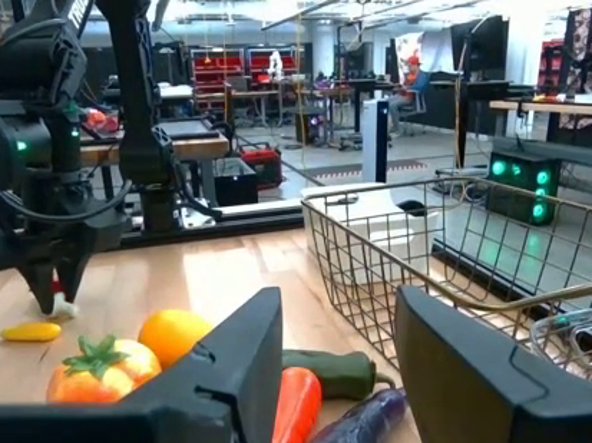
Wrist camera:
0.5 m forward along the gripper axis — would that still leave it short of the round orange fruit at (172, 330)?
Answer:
no
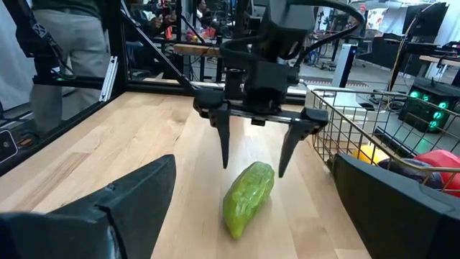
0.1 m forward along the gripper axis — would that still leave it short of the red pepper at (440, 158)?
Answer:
yes
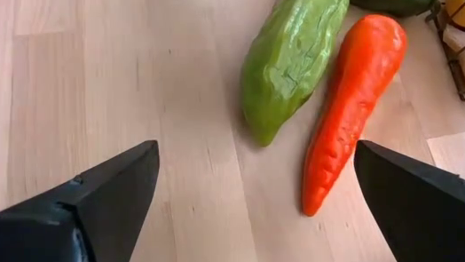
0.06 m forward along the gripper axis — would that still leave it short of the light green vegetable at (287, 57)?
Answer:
yes
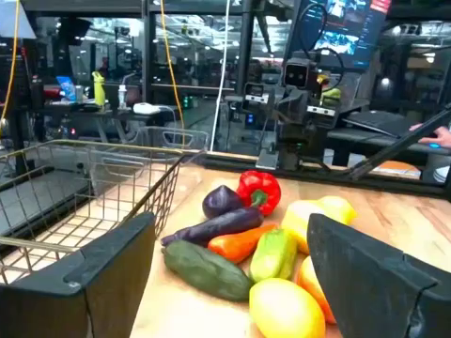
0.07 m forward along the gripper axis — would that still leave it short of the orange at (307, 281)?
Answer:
yes
